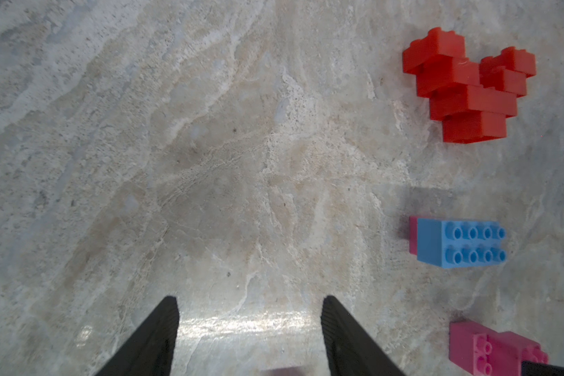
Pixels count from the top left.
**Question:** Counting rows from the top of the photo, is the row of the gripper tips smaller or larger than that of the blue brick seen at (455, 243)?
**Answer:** Larger.

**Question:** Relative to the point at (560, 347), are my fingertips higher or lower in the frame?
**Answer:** Higher.

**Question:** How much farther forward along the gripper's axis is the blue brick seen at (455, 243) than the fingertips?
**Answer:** 6.7 centimeters.

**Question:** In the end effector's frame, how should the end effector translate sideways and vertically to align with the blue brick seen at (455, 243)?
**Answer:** Right by 15.1 centimeters, down by 3.1 centimeters.

